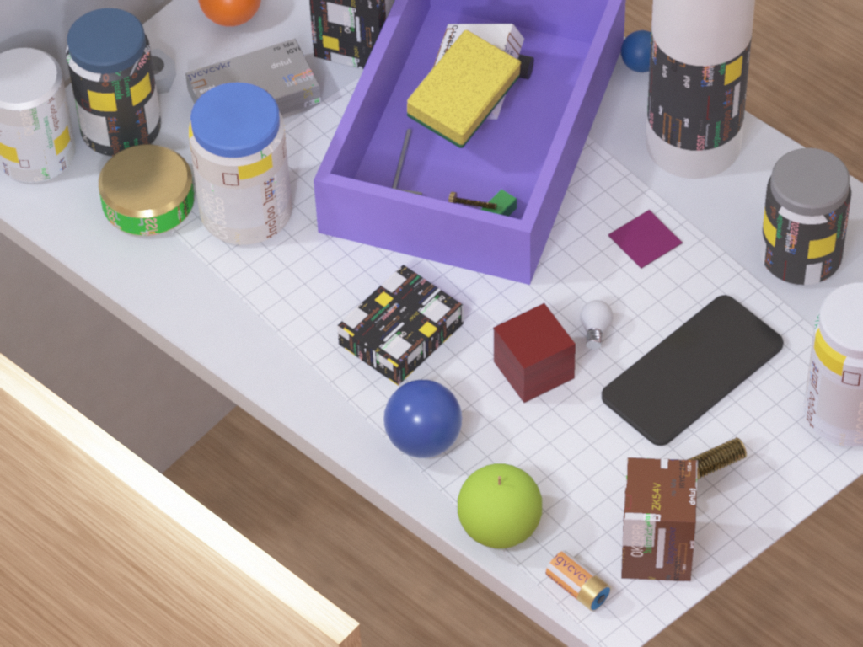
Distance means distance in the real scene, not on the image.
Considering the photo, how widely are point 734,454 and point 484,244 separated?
298 millimetres

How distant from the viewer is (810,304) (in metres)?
2.604

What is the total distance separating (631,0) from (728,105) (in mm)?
1204

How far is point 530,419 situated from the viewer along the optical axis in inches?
99.83

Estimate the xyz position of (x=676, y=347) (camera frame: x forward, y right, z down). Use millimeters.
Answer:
(2568, 213, 21)

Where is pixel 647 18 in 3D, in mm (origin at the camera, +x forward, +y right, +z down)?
(3785, 277, -392)

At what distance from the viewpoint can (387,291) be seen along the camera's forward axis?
2584 mm

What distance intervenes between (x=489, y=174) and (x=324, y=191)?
170mm

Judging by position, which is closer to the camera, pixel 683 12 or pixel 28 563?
pixel 28 563

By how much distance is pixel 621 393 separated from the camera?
100.01 inches

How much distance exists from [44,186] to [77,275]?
10.6 centimetres

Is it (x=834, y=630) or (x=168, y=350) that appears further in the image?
(x=834, y=630)

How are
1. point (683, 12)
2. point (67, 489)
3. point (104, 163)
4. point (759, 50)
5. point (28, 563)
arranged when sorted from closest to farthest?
1. point (67, 489)
2. point (28, 563)
3. point (683, 12)
4. point (104, 163)
5. point (759, 50)

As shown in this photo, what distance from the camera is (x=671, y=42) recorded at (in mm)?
2560

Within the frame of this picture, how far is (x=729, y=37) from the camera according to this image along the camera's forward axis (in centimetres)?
254.5

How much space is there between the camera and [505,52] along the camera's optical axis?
2.675 meters

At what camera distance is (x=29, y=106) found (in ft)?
8.601

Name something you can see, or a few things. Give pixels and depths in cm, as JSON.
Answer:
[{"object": "tile", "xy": [645, 238], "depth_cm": 264.7}, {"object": "box", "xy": [659, 519], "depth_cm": 236.3}]
